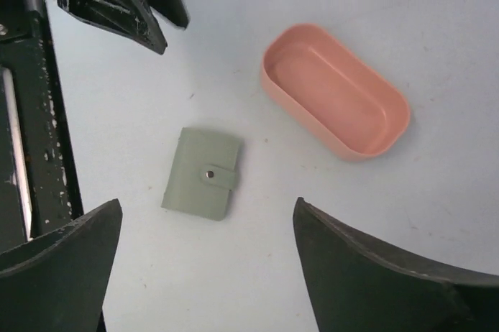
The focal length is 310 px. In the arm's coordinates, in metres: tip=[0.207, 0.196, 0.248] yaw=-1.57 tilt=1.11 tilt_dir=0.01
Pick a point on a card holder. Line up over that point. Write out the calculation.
Card holder: pixel (203, 176)
Going straight down, the gripper lands at: (209, 228)
Offset right in the picture ~ -0.007 m
Offset up in the picture ~ 0.064 m
Picture right, in the arm's axes = (cos(yaw), sin(yaw)) = (cos(-1.57), sin(-1.57)) = (0.001, -1.000)
Picture up, in the arm's axes = (-sin(yaw), cos(yaw)) = (1.000, 0.001)
Move = offset right * picture right + offset up * picture up = -0.007 * (0.001, -1.000) + 0.064 * (1.000, 0.001) = (0.064, 0.007) m
New position = tip + move = (0.207, 0.196) + (0.064, 0.007) = (0.271, 0.203) m
Distance to move = sqrt(0.064**2 + 0.007**2) = 0.064 m
Lined up already (within 0.02 m)? 0.064 >= 0.02, so no
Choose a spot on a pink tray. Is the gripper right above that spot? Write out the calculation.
Pink tray: pixel (343, 102)
Going straight down, the gripper lands at: (209, 228)
Offset right in the picture ~ 0.177 m
Offset up in the picture ~ 0.165 m
Picture right, in the arm's axes = (cos(yaw), sin(yaw)) = (cos(-1.57), sin(-1.57)) = (0.001, -1.000)
Picture up, in the arm's axes = (-sin(yaw), cos(yaw)) = (1.000, 0.001)
Move = offset right * picture right + offset up * picture up = 0.177 * (0.001, -1.000) + 0.165 * (1.000, 0.001) = (0.165, -0.177) m
New position = tip + move = (0.207, 0.196) + (0.165, -0.177) = (0.372, 0.019) m
Distance to move = sqrt(0.165**2 + (-0.177)**2) = 0.242 m
Lined up (within 0.02 m)? 0.242 >= 0.02, so no
